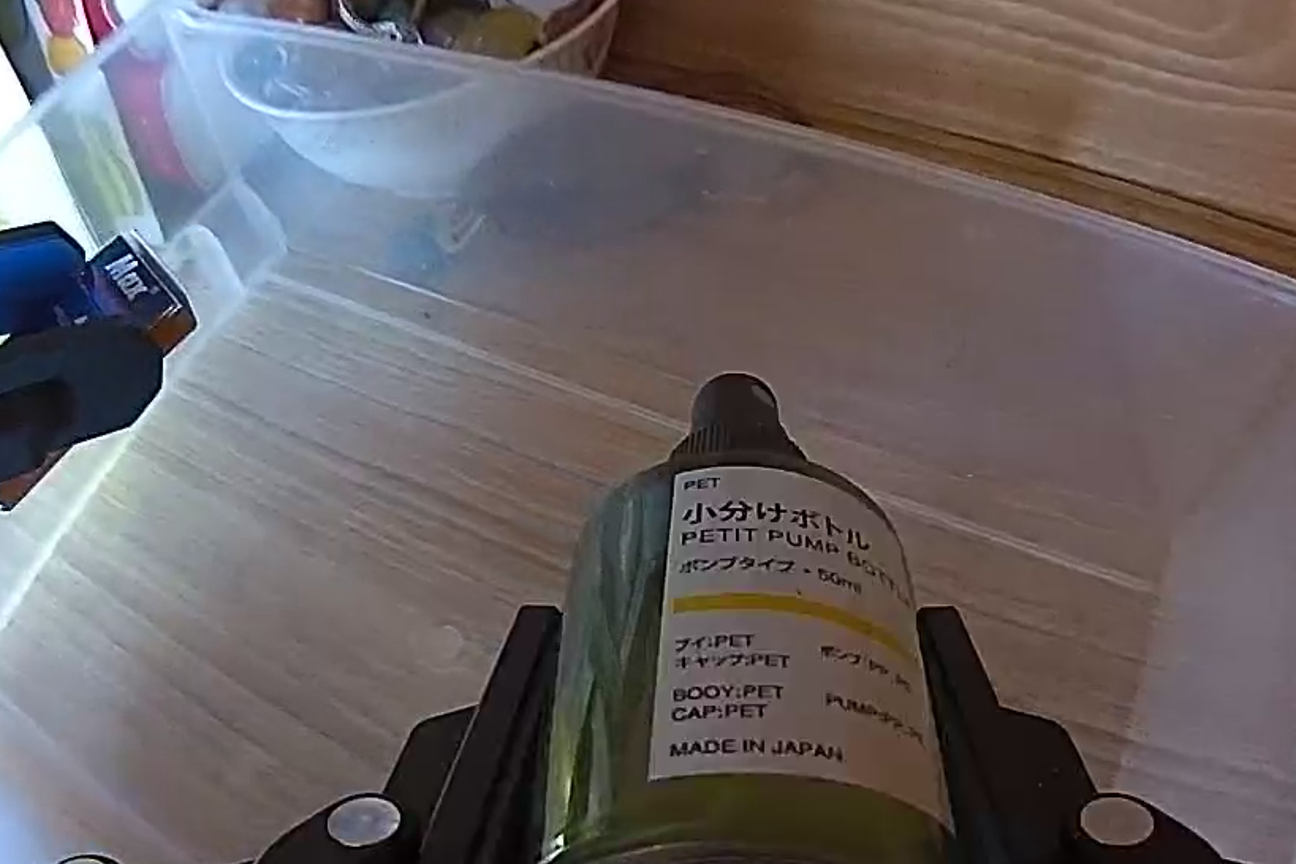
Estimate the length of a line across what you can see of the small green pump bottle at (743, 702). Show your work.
Real span ≈ 3.6 cm
Edges: (558, 678), (934, 728)
Span in the image = sqrt((934 - 558)^2 + (728 - 678)^2) = 379 px
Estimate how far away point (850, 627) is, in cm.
9.1
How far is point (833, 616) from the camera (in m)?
0.09
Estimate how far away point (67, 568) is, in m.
0.19
